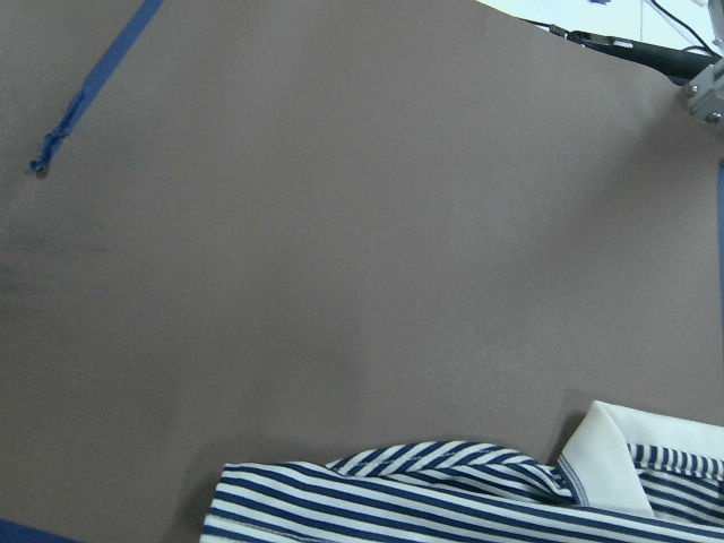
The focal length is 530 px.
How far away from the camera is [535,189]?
0.329 meters

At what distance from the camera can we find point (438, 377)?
10.37 inches

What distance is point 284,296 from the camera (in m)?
0.261

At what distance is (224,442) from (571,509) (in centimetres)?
15.9

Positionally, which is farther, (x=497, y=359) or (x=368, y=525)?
(x=497, y=359)

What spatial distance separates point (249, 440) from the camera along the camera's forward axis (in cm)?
23.0

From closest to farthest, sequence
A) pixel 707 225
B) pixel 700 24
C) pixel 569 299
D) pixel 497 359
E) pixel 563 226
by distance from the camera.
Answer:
pixel 497 359 < pixel 569 299 < pixel 563 226 < pixel 707 225 < pixel 700 24

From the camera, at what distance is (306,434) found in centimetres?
23.7

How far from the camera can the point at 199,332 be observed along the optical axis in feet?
0.799

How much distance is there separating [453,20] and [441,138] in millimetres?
108

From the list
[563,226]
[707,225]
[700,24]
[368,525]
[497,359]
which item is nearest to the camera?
[368,525]

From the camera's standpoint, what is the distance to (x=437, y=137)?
0.327 meters

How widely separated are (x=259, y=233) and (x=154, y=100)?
9.8cm

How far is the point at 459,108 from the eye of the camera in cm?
34.2

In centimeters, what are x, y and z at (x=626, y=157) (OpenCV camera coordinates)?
(18.1, -8.0, 36.1)

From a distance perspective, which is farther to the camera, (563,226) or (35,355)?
(563,226)

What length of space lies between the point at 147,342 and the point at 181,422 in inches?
1.55

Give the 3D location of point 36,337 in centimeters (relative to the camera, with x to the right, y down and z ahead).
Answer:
(-14.0, 2.7, 22.6)

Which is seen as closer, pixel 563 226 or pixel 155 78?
pixel 155 78

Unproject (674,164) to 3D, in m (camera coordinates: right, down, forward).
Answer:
(0.220, -0.078, 0.370)

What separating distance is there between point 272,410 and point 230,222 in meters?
0.098

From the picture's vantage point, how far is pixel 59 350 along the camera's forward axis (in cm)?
22.6

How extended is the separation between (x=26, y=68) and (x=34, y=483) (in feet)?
0.691
